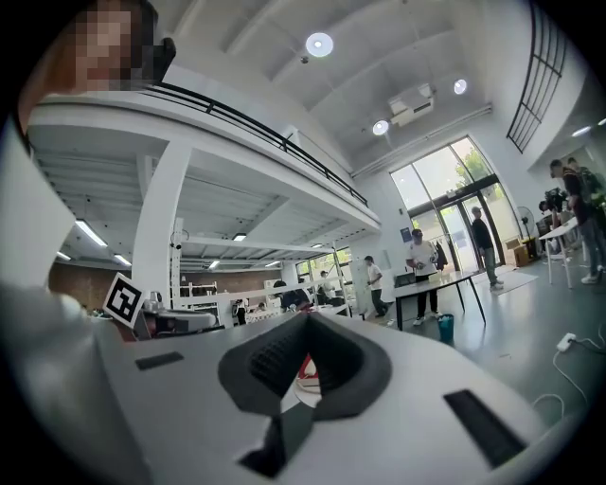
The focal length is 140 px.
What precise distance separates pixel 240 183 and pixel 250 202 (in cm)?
49.5

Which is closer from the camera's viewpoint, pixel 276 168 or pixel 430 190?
pixel 276 168

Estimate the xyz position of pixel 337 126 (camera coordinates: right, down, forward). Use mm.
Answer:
(914, -3807, 3943)

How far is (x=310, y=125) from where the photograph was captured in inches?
143.90

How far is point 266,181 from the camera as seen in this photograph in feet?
5.197

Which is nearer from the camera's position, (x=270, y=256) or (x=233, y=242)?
(x=233, y=242)

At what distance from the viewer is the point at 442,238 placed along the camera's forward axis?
3532 mm

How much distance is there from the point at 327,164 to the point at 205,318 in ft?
15.217

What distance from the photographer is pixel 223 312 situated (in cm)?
463.9

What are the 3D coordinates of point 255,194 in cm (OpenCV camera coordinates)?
(-87.9, -75.7, 216.3)

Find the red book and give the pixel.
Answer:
(306, 369)

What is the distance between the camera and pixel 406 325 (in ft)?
6.730

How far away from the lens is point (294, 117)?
3233 millimetres

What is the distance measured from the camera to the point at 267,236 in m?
3.896

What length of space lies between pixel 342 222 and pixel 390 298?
2.889 meters

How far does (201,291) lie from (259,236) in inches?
132.95

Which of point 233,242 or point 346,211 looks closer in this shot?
point 233,242

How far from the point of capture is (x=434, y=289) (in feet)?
4.695
